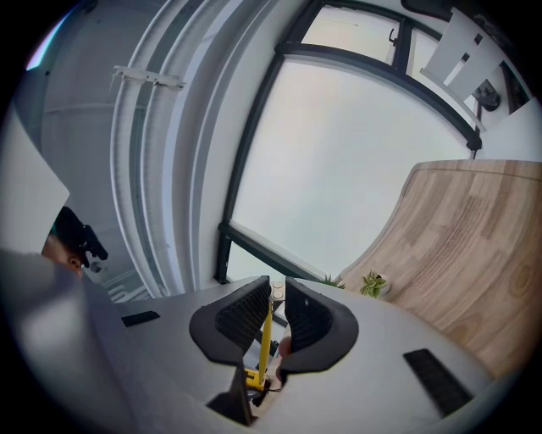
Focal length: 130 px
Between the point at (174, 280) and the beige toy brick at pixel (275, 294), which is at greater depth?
The point at (174, 280)
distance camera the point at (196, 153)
Around 76.5 cm
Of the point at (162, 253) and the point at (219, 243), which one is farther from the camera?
The point at (219, 243)
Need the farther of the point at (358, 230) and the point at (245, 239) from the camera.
The point at (245, 239)
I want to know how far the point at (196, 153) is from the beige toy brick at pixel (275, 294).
Around 101.9 cm
